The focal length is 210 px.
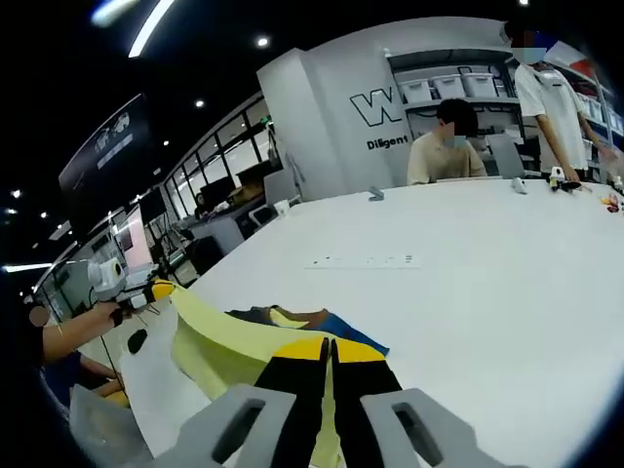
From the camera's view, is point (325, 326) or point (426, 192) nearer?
point (325, 326)

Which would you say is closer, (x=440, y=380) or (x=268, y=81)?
(x=440, y=380)

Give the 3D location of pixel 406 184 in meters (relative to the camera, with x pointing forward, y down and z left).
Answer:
(2.413, -0.755, -1.068)

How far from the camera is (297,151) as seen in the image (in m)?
2.507

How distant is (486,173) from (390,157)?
1.550m

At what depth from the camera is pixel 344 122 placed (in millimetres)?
2325

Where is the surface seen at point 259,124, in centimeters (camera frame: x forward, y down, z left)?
(327.9, -224.3, 117.2)

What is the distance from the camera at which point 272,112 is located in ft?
7.760

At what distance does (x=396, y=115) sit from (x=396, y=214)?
212.3cm

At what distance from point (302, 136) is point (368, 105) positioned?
92.6cm

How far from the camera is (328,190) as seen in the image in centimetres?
262.6

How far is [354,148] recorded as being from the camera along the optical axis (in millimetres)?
2453

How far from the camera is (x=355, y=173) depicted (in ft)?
8.536

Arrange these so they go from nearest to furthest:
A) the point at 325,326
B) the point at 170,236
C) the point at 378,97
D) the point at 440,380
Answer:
the point at 440,380
the point at 325,326
the point at 378,97
the point at 170,236

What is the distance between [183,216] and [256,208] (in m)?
4.227

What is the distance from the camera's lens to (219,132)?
366.0 centimetres

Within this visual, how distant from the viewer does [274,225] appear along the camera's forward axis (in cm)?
96.3

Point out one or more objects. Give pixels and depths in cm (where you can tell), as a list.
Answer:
- table (487, 284): 26.5 cm
- yellow garment (230, 340)
